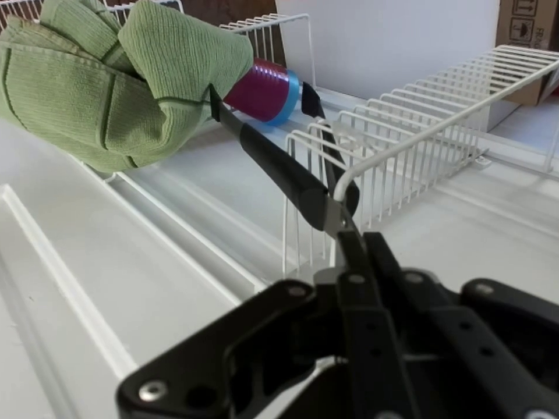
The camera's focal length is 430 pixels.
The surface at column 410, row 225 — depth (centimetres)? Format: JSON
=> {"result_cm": 34.7}
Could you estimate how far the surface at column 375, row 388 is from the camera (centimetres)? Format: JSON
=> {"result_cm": 7.5}
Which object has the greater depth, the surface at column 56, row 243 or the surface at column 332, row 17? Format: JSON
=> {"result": "surface at column 332, row 17"}
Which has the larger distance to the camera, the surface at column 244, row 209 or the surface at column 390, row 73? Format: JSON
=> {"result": "surface at column 390, row 73"}
